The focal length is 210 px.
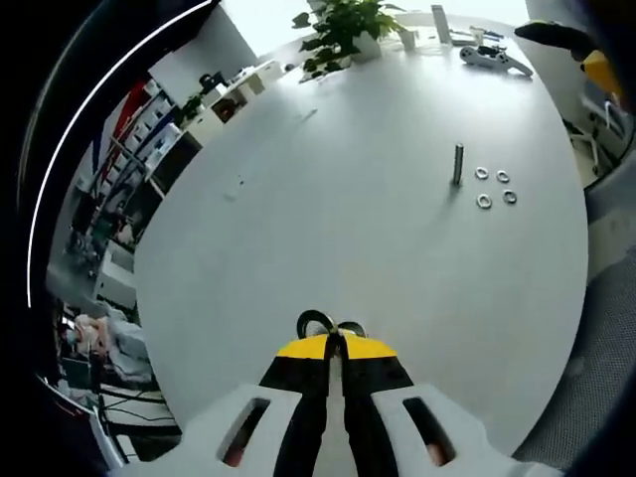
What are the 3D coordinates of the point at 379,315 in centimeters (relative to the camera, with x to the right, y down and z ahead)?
(4.4, 6.9, 18.6)

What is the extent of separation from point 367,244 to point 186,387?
369 millimetres

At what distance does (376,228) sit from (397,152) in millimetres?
128

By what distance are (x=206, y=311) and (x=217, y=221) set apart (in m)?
0.18

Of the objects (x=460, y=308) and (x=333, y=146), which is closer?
(x=460, y=308)

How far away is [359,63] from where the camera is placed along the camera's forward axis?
58.0 cm

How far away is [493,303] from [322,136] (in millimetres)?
378

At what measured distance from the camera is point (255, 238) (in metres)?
0.30

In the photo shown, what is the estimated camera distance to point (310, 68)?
0.54m

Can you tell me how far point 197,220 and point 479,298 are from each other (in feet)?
1.75

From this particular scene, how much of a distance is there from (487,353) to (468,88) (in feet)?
1.61

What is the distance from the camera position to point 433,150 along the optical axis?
0.25m

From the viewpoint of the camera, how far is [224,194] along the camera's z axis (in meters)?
0.41

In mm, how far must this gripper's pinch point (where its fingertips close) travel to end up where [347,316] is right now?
79

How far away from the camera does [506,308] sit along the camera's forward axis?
0.14 meters

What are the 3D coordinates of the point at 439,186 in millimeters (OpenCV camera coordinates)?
(129, -67, 222)

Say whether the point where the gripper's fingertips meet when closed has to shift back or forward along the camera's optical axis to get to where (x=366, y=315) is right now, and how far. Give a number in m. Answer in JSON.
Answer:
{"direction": "forward", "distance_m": 0.067}

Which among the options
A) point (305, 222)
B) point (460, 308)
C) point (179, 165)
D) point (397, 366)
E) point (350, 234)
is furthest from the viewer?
point (179, 165)

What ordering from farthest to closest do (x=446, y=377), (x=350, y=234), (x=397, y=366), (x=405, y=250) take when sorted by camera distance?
1. (x=350, y=234)
2. (x=405, y=250)
3. (x=446, y=377)
4. (x=397, y=366)

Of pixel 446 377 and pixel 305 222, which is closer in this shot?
pixel 446 377

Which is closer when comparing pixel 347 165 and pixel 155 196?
pixel 347 165

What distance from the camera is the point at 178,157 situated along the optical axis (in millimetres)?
3199

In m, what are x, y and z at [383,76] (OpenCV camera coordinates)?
(0.143, -0.467, 0.439)

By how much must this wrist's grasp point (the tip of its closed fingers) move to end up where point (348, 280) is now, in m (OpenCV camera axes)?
(0.019, -0.011, 0.090)

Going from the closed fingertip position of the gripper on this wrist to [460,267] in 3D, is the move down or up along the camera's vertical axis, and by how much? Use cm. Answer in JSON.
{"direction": "up", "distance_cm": 2.6}

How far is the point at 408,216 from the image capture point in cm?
22.1

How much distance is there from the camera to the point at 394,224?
0.22 metres
